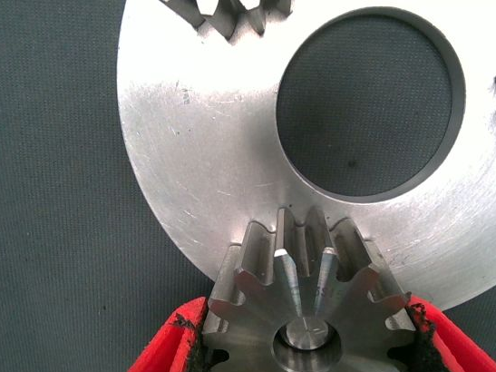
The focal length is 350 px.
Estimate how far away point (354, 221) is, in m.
0.102
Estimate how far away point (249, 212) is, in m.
0.102
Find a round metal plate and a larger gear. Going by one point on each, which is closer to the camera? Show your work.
Round metal plate: at (454, 230), depth ≈ 10.2 cm
Larger gear: at (307, 317), depth ≈ 7.8 cm
Depths: 7.8 < 10.2
Answer: larger gear
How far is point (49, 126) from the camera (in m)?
0.102
